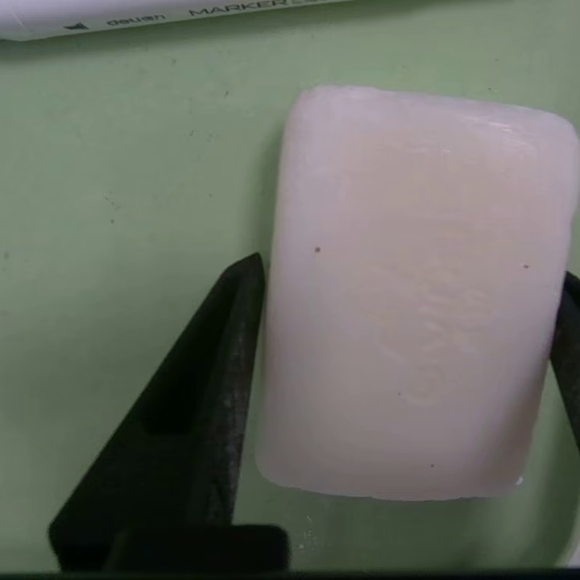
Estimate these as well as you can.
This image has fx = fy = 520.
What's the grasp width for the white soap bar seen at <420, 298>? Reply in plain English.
Maybe 2.3 in.
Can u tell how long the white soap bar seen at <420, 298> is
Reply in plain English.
Estimated 3.3 in.
